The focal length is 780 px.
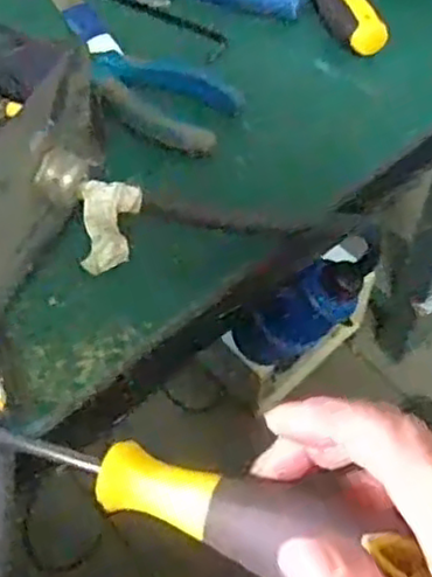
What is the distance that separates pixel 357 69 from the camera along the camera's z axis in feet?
1.516

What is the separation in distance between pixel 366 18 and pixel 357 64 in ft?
0.090

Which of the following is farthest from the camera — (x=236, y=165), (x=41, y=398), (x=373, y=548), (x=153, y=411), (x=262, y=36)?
(x=153, y=411)

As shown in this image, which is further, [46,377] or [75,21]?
[75,21]

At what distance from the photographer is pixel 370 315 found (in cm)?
124.6

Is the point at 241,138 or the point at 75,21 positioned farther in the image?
the point at 75,21

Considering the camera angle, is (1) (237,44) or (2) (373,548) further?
(1) (237,44)

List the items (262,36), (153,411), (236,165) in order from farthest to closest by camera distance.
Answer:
(153,411) → (262,36) → (236,165)

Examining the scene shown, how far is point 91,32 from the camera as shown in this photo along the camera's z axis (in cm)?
48.2

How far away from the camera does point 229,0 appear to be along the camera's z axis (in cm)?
48.4

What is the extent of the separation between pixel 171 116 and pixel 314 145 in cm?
8.3

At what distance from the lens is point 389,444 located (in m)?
0.223

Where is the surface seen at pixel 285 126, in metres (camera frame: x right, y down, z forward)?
(0.040, -0.092, 0.439)

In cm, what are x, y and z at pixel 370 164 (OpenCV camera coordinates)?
(8.4, -6.8, 42.1)

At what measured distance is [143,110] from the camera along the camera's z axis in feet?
1.434

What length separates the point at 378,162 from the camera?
1.382 feet

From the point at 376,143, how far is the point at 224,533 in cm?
24.9

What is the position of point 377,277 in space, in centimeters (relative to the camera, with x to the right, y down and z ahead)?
(24.2, -1.7, 117.0)

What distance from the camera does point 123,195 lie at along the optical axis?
35.0 centimetres

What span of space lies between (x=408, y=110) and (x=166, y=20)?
16.5cm

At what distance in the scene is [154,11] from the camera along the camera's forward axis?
0.493 m

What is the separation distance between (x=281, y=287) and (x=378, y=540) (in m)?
0.332

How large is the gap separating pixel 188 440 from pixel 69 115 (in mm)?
857
